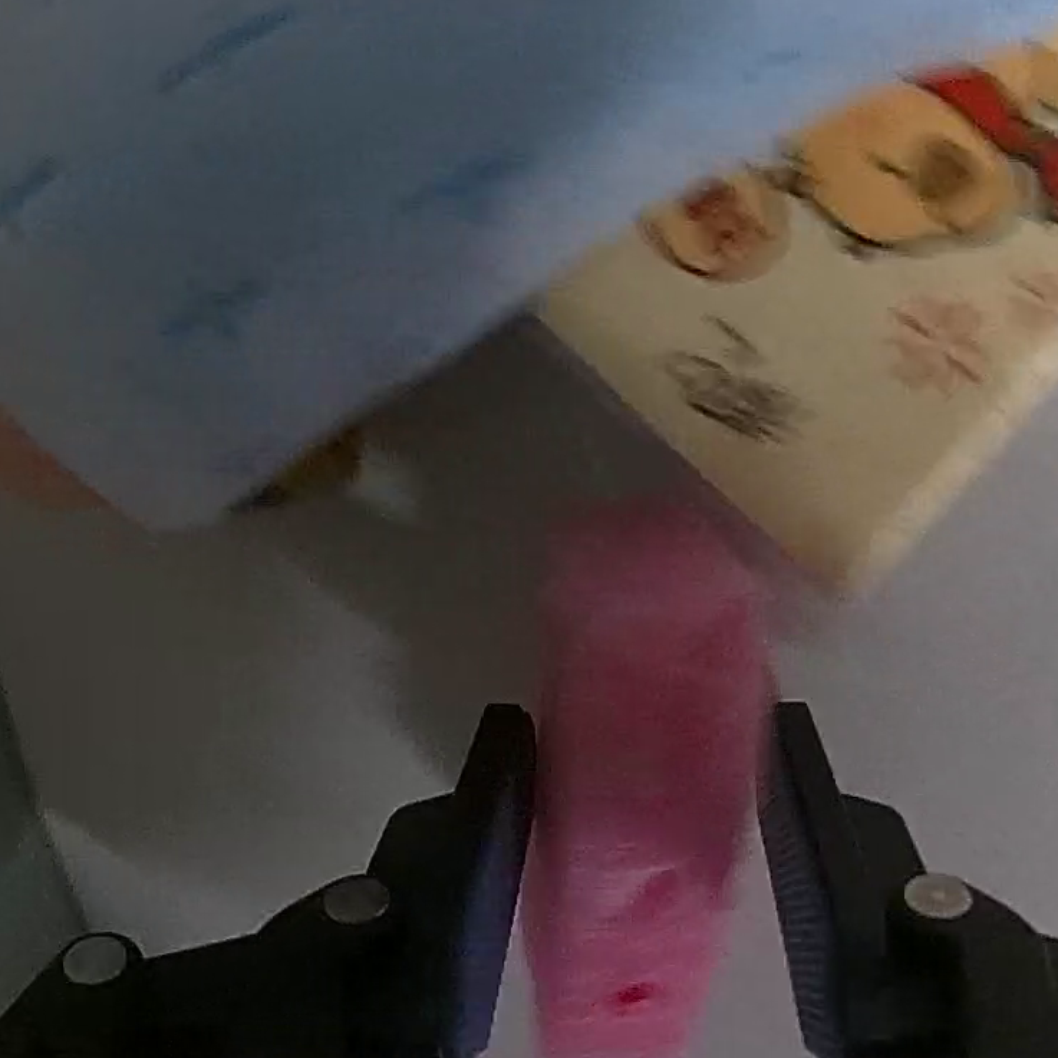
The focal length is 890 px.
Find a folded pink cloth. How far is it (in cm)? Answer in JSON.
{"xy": [651, 826], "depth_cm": 10.7}
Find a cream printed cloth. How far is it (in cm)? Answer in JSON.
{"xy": [923, 309], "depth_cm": 9.6}
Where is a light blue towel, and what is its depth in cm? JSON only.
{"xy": [450, 36], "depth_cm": 6.5}
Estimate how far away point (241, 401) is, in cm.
8.4
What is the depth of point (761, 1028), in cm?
13.8
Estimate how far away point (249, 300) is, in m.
0.08
